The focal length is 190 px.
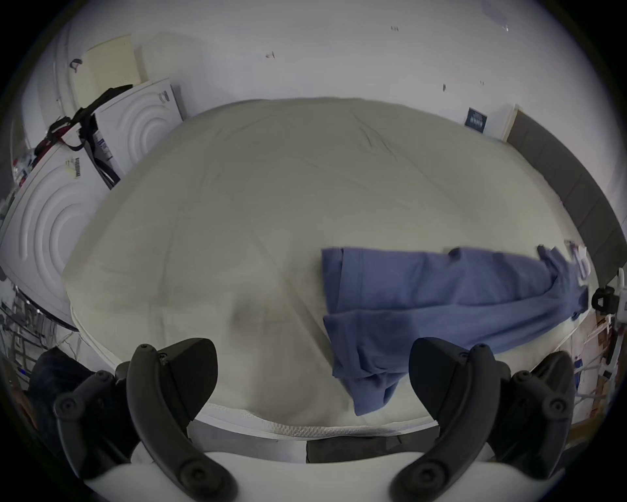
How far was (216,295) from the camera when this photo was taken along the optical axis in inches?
7.70

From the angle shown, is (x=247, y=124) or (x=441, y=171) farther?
(x=247, y=124)

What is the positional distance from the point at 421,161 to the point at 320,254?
1.136ft

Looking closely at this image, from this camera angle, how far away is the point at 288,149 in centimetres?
37.5

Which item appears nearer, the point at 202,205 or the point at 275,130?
the point at 202,205

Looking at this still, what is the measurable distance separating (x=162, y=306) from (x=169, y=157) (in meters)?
0.553

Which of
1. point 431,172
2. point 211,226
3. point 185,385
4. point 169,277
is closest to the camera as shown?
point 185,385

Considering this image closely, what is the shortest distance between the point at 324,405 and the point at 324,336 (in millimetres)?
69

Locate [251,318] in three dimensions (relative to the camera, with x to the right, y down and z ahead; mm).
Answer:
(-66, 71, 182)

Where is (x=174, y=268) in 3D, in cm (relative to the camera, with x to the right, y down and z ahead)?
(-19.9, 2.3, 21.6)

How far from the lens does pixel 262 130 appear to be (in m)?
0.463

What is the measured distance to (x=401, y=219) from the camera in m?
0.251

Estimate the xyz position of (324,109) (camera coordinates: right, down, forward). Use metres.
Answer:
(0.042, -0.558, 0.593)

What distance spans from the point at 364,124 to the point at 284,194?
1.362ft

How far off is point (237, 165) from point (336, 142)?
0.760 feet

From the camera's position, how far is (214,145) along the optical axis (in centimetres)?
43.8

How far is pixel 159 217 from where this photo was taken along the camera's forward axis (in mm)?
279

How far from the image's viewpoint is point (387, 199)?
27.4 cm

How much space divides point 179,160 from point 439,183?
0.676 m

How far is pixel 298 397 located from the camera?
0.139 m

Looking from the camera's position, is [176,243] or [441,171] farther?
[441,171]

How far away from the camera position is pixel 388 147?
0.384m

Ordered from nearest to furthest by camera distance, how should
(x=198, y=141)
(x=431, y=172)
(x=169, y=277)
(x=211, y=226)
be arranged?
(x=169, y=277)
(x=211, y=226)
(x=431, y=172)
(x=198, y=141)
